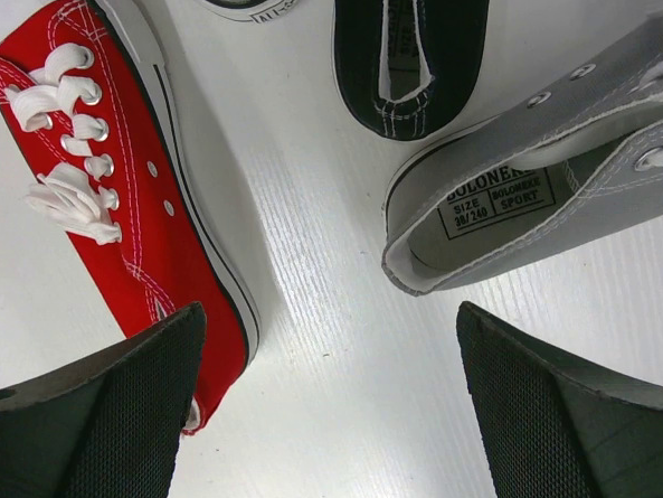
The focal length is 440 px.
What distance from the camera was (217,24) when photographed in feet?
0.720

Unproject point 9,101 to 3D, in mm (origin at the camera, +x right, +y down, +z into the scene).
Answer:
(-162, -74, 218)

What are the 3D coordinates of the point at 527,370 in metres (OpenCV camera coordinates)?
(0.042, 0.026, 0.093)

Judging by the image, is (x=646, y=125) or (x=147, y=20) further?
(x=147, y=20)

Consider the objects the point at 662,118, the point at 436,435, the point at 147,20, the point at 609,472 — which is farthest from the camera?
the point at 436,435

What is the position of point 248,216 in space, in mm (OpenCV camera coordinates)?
(-46, -18, 244)

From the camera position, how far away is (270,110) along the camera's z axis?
22.6cm

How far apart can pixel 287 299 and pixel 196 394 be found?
0.075 m

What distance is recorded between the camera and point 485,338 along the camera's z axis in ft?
0.389

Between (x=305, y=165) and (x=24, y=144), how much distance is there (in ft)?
0.483

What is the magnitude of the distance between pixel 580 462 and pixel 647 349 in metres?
0.192

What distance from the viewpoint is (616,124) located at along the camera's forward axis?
0.147 meters

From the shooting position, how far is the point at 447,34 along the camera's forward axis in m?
0.156

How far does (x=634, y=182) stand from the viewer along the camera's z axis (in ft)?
0.488

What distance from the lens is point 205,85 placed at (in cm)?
22.9

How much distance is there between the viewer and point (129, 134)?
194 millimetres

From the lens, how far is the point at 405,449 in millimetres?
265

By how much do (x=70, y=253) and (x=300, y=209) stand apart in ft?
0.500

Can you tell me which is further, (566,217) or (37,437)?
(566,217)

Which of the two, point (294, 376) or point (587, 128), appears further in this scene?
point (294, 376)

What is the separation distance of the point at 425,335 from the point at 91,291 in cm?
20.9

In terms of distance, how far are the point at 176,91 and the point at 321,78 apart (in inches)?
3.13

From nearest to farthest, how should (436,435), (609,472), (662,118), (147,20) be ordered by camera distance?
(609,472)
(662,118)
(147,20)
(436,435)
